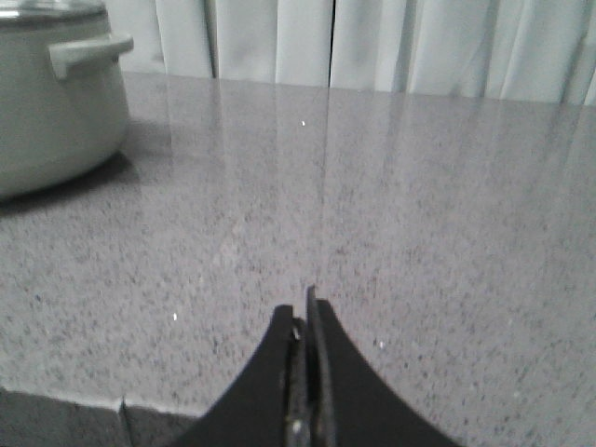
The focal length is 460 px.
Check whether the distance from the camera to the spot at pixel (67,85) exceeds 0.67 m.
no
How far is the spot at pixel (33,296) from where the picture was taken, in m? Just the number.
0.273
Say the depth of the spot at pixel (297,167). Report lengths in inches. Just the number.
17.9
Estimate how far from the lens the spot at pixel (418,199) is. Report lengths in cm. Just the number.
40.1
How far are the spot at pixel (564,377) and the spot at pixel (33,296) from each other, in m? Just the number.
0.293
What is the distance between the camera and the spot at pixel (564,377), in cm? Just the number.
23.0
